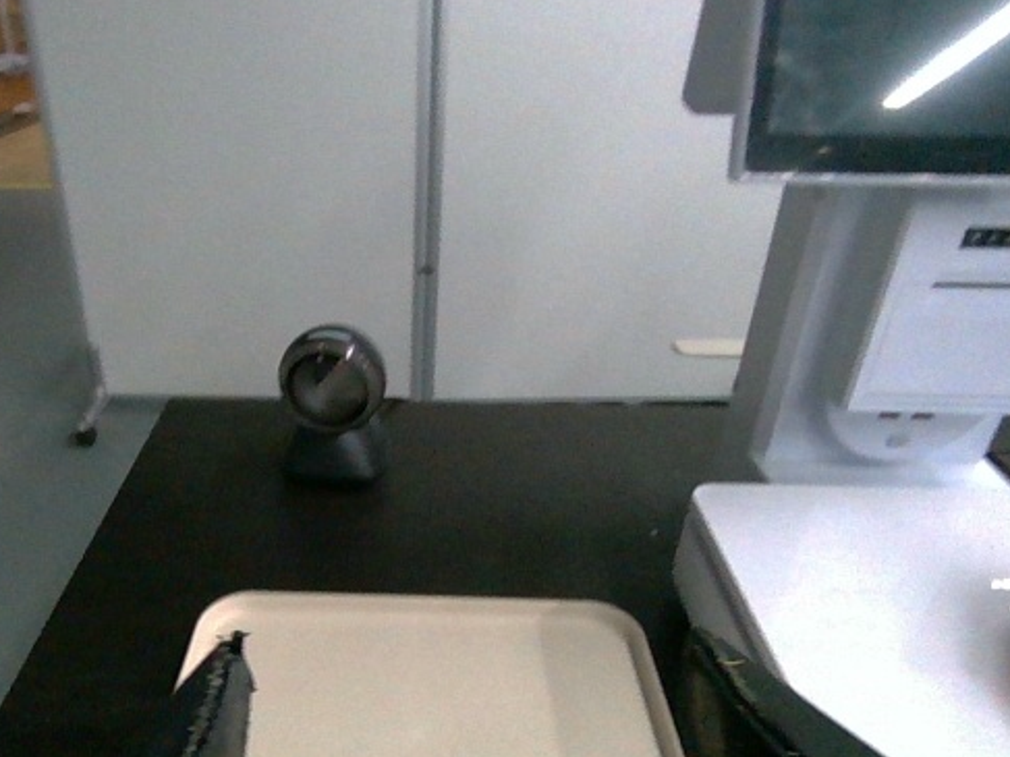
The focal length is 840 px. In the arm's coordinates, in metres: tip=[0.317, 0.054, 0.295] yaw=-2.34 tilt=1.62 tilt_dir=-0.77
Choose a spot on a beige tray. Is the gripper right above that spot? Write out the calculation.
Beige tray: pixel (457, 751)
Where the gripper would land: below the image
Error right in the image ~ 0.038 m
Error up in the image ~ 0.274 m
Image right, in the arm's axes = (cos(yaw), sin(yaw)) = (cos(-2.34), sin(-2.34)) = (-0.696, -0.718)
Image up, in the arm's axes = (-sin(yaw), cos(yaw)) = (0.718, -0.696)
Move = error right * image right + error up * image up = 0.038 * (-0.696, -0.718) + 0.274 * (0.718, -0.696) = (0.170, -0.218) m
New position = tip + move = (0.317, 0.054) + (0.170, -0.218) = (0.487, -0.164) m
Distance to move = sqrt(0.170**2 + (-0.218)**2) = 0.276 m
Lined up (within 0.02 m)? 0.276 >= 0.02, so no
